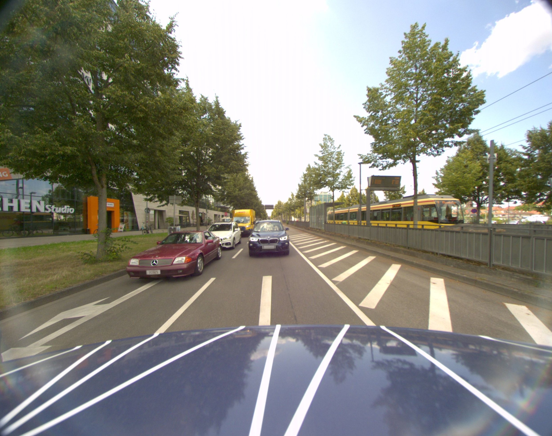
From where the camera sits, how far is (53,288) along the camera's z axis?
4.97 meters

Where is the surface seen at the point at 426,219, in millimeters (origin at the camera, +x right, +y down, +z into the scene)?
(11591, 159, 15395)

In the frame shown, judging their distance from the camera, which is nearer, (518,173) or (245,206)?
(518,173)

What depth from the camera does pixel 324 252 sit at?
10284 mm

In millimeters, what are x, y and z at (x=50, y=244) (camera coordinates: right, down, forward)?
(-15156, 1773, 13883)

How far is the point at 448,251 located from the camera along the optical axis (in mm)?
5735

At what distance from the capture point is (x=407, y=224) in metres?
17.1

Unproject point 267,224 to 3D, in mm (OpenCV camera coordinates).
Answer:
(-431, 342, 10289)

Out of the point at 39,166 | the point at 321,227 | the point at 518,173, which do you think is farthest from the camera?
the point at 518,173

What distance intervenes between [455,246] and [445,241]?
1.11 ft

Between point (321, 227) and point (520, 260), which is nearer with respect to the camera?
point (520, 260)

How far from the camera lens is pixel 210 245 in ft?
23.3

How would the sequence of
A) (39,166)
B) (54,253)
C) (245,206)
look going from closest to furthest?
(39,166)
(54,253)
(245,206)

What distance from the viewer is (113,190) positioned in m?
9.44

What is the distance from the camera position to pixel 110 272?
6.54m

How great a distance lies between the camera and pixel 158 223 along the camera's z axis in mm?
36282

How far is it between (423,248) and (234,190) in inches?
1202

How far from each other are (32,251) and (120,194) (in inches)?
211

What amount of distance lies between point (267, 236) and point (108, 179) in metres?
6.24

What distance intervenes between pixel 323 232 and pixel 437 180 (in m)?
12.5

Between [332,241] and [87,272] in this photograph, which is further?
[332,241]

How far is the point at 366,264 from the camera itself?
730 cm

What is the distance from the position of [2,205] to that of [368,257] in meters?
24.7
